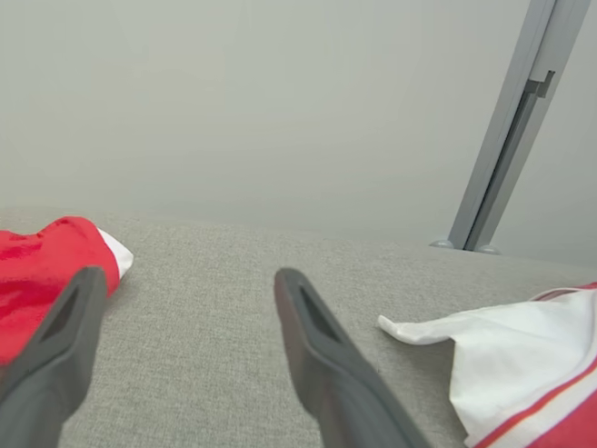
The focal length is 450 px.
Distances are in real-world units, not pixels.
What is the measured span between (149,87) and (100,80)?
7.7 cm

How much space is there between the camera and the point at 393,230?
75.0 cm

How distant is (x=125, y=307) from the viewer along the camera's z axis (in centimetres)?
28.2

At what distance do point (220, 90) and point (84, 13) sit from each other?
0.724 feet

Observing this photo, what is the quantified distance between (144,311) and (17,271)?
84 mm

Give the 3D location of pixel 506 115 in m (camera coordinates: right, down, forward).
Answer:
(0.279, -0.146, 0.684)

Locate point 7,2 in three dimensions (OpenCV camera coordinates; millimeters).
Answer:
(-414, -325, 584)

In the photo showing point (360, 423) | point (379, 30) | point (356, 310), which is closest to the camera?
point (360, 423)

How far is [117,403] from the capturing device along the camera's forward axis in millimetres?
212

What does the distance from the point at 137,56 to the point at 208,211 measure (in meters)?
0.259

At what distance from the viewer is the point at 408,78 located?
655 millimetres

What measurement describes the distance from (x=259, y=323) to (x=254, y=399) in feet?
0.215

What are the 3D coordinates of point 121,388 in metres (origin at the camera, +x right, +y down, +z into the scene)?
(-0.093, 0.089, 0.220)

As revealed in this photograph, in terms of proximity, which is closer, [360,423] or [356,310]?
[360,423]

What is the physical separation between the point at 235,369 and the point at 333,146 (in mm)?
491

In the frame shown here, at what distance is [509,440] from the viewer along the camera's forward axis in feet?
0.694

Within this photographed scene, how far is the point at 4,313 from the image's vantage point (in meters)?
0.229

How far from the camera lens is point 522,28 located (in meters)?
0.637

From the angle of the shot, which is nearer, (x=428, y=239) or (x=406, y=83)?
(x=406, y=83)

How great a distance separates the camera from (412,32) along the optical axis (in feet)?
2.072

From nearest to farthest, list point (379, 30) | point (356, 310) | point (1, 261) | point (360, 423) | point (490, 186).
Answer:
point (360, 423) < point (1, 261) < point (356, 310) < point (379, 30) < point (490, 186)

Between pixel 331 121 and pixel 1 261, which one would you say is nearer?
pixel 1 261

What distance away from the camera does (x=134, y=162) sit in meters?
0.692
